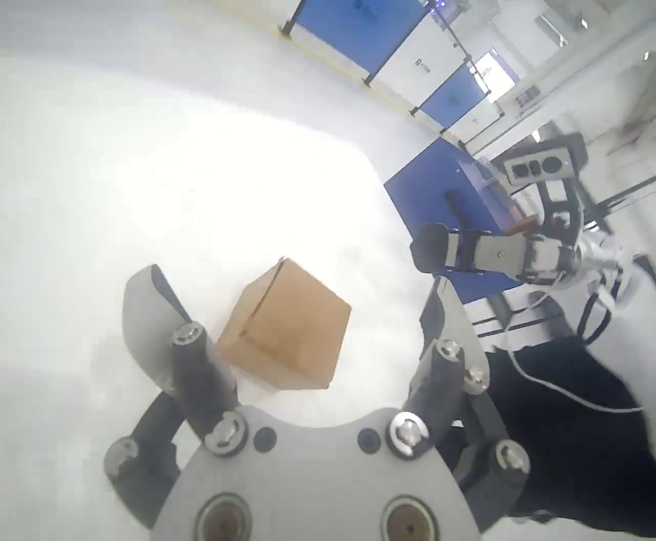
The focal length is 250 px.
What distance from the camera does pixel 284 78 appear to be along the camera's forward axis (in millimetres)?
2070

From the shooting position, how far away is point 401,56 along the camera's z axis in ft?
10.163

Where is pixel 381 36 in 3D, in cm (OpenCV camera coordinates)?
(74.6, -279.5, 276.8)

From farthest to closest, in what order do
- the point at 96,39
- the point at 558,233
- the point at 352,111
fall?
the point at 352,111
the point at 96,39
the point at 558,233

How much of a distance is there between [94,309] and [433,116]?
5.393 meters

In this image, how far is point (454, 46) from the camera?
3.150 metres

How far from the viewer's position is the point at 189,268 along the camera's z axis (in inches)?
9.69

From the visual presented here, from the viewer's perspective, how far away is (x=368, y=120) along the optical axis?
279.3 cm

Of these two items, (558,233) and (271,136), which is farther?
(271,136)

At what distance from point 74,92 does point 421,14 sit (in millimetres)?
3940

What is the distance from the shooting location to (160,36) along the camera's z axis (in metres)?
1.387

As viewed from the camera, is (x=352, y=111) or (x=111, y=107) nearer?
(x=111, y=107)

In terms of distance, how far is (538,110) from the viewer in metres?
4.156

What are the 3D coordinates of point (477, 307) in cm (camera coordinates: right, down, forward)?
(155.1, 36.0, 234.5)

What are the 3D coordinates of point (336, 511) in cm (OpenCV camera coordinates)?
(0.4, 4.9, 4.7)

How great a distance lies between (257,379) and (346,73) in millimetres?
3930

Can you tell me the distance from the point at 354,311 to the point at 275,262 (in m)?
0.137

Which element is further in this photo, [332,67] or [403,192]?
[332,67]

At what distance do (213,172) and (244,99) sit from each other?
5.606 feet

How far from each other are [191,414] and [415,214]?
67.6 centimetres

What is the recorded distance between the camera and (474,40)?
14.163 feet

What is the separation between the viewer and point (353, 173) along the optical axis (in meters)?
0.552

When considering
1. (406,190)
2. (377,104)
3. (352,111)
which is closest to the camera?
(406,190)
